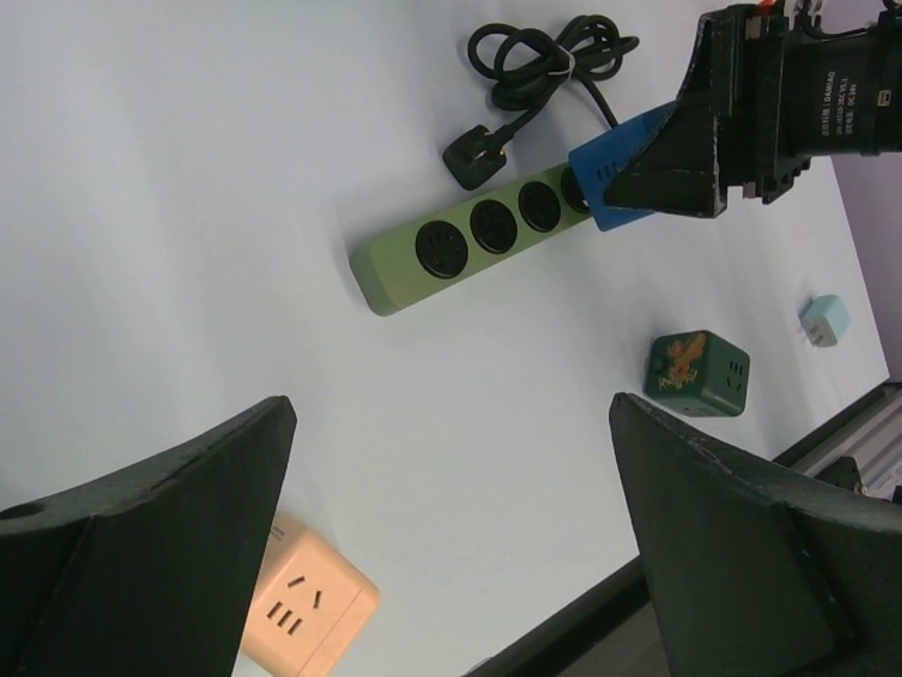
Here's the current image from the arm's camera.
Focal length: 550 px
Would the centre of the photo get closer to the dark green cube adapter seen at column 696, row 377 if the dark green cube adapter seen at column 696, row 377 were nudged slightly leftward? yes
Cutting a strip off one side of this photo to lose the dark green cube adapter seen at column 696, row 377 but keep the plug seen at column 474, row 158, which side should I cut, left or right? right
